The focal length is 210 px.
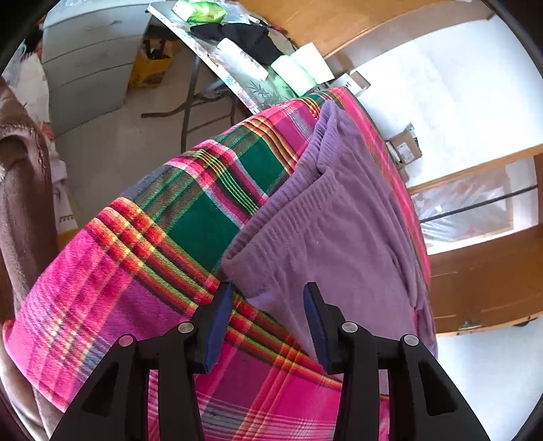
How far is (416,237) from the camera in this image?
0.544 m

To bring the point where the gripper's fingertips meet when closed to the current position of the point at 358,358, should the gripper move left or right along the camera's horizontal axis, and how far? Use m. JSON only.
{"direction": "right", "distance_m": 0.031}

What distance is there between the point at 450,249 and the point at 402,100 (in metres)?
1.508

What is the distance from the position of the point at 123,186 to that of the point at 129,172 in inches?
2.53

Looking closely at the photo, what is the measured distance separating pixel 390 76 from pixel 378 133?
1.004 m

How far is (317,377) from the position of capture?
0.158 metres

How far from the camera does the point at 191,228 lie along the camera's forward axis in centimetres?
11.9

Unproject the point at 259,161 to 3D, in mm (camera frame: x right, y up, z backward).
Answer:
(-9, 59, -164)

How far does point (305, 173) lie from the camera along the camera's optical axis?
0.617 feet

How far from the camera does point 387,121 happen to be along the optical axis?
1.138m

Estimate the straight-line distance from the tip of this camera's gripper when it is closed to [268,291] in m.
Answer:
0.010

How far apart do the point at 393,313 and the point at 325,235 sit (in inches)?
8.13

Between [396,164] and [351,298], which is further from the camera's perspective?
[396,164]

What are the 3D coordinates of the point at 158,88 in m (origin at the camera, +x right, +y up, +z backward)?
(-0.597, 0.774, -0.790)

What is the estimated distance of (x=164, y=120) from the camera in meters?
0.801

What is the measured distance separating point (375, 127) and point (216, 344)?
0.630 meters

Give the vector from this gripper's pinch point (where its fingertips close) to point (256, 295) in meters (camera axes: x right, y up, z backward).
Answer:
(-0.009, -0.007, -0.005)

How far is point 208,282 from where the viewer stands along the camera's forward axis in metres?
0.120

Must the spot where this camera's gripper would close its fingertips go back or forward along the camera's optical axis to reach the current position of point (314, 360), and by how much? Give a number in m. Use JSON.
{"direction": "forward", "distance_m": 0.030}

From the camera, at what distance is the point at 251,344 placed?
0.418ft

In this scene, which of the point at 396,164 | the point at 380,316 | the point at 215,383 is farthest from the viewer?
the point at 396,164

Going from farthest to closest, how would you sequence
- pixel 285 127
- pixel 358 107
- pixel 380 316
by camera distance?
1. pixel 358 107
2. pixel 380 316
3. pixel 285 127

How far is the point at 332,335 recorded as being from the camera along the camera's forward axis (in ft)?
0.252

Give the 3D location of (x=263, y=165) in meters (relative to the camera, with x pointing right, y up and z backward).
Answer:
(-0.006, 0.057, -0.167)

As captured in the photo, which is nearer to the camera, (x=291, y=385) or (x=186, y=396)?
(x=186, y=396)

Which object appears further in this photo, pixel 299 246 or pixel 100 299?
pixel 299 246
